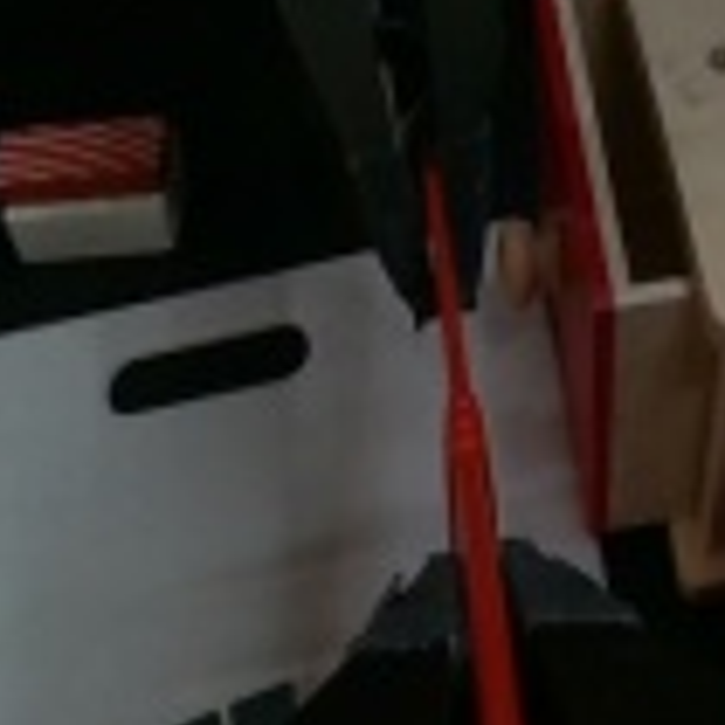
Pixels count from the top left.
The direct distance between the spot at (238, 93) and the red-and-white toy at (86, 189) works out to 3.4 inches.
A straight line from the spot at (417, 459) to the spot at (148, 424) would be 4.2 inches long.
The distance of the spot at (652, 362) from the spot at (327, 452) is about 5.4 inches.
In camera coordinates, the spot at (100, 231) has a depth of 17.9 inches.
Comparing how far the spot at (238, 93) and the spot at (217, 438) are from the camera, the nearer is the spot at (217, 438).
